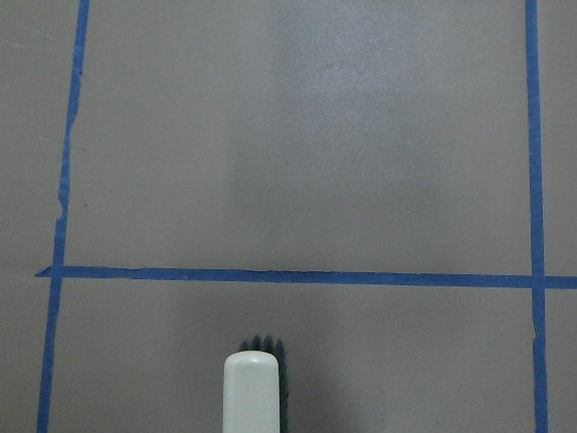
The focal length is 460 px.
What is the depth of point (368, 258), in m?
0.383
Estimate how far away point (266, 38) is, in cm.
41.1
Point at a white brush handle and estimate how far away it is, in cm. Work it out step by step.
Location: (251, 374)
Opposite edges: (223, 411), (278, 411)
Apparent size = 278 - 223 = 55 px
Real size ≈ 3.8 cm
Distance from the camera = focal length * real size / apparent size = 460 * 3.8 / 55 = 31.8 cm
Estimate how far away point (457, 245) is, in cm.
38.0
